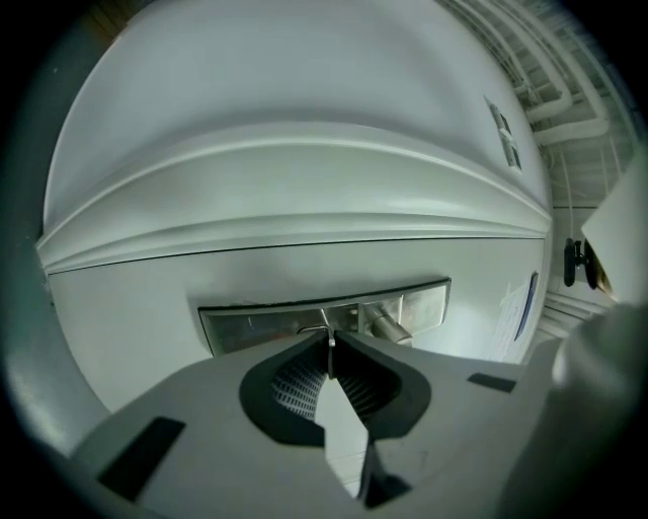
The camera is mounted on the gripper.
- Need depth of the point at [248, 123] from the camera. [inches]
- about 4.2 inches
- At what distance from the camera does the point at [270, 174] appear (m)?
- about 0.123 meters
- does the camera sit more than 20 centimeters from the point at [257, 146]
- no
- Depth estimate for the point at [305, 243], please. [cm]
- about 15.3 centimeters
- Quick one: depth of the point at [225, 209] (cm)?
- about 12.6 centimeters
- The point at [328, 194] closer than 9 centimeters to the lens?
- no
